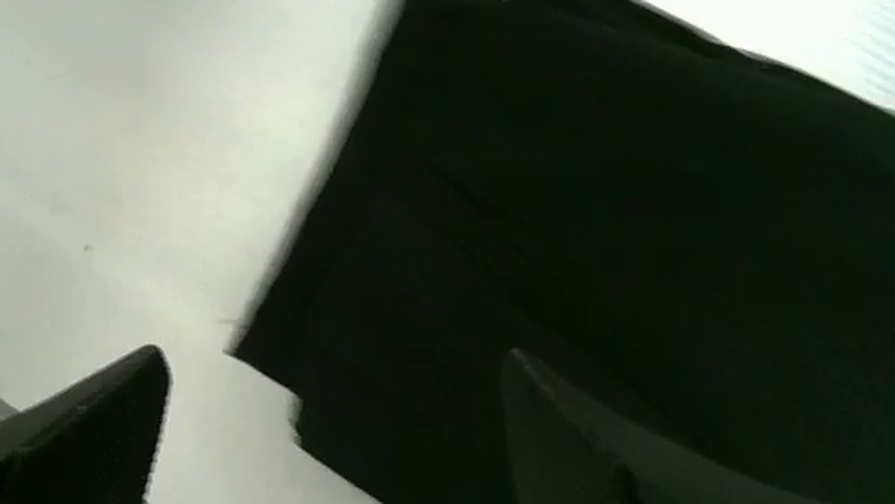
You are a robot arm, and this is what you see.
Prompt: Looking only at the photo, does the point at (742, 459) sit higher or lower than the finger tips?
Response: lower

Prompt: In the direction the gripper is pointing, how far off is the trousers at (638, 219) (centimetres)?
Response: roughly 12.3 centimetres

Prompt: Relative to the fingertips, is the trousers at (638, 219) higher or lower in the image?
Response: higher

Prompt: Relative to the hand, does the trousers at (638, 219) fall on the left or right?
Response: right

